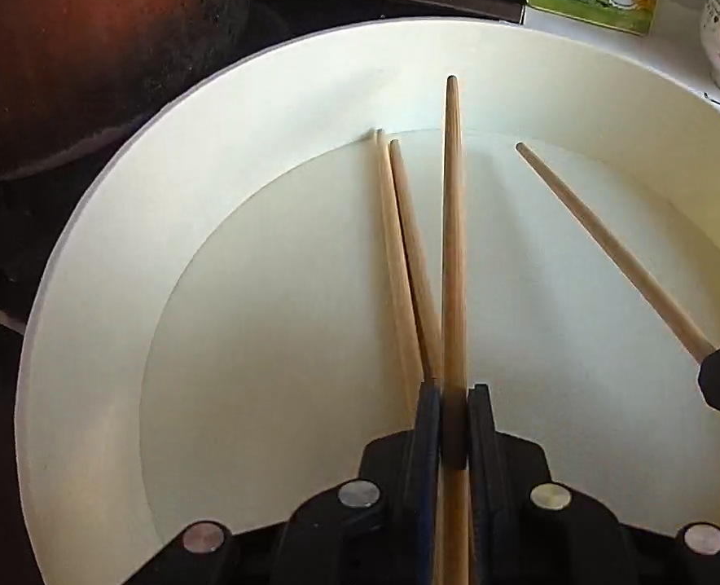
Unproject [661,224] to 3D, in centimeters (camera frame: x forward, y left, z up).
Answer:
(19.9, -13.9, 3.1)

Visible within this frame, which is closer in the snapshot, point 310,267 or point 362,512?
point 362,512

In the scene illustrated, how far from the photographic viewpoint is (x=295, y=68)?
0.587 ft

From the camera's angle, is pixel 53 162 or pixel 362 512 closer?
pixel 362 512

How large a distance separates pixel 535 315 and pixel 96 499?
0.157m

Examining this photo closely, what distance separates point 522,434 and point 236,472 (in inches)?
3.61

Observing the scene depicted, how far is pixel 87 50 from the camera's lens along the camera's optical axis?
134 mm

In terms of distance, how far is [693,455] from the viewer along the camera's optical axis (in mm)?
144

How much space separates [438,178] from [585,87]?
3.22 inches

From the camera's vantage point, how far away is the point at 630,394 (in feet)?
0.518

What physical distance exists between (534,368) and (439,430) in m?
0.071

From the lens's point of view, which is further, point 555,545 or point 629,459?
point 629,459

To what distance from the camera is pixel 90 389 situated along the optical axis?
0.414 ft

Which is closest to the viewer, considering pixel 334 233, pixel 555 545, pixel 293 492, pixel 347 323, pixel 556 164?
pixel 555 545

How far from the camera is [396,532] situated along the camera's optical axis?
0.073 m

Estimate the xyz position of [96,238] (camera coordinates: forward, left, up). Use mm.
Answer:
(133, 79, 15)

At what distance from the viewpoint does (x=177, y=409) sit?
15.5 centimetres

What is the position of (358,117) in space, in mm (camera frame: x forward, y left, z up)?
(212, 2, 77)

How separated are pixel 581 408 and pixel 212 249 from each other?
0.487 feet

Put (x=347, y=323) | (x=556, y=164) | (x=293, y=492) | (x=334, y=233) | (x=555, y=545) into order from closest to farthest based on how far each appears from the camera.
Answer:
(x=555, y=545) → (x=293, y=492) → (x=347, y=323) → (x=334, y=233) → (x=556, y=164)

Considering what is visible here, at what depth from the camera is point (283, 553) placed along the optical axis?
0.067 m

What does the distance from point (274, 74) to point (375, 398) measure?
0.123 m

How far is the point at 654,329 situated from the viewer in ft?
0.564
